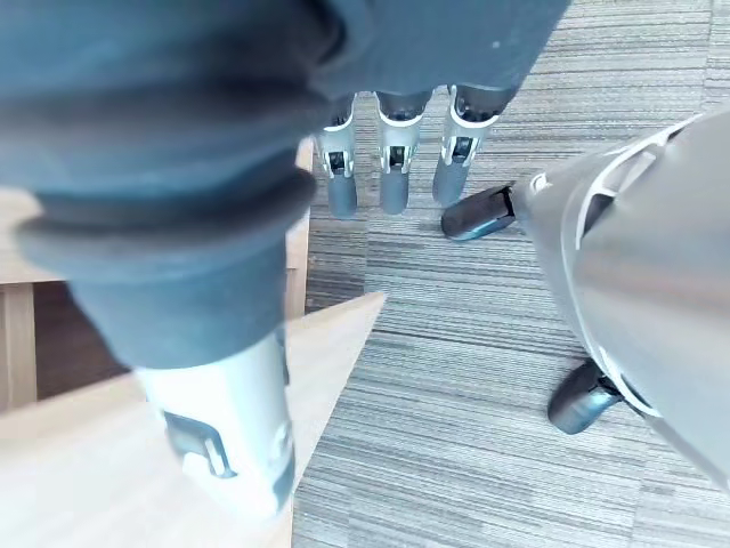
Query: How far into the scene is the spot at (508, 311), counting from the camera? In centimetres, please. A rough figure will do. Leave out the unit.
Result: 57
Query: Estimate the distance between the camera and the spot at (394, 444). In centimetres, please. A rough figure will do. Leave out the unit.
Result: 65
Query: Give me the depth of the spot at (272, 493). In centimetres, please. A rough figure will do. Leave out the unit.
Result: 8
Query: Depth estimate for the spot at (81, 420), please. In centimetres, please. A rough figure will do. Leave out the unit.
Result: 12
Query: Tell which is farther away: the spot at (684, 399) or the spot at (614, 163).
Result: spot at (614, 163)
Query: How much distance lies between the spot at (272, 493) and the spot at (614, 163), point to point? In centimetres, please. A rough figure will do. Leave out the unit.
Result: 23
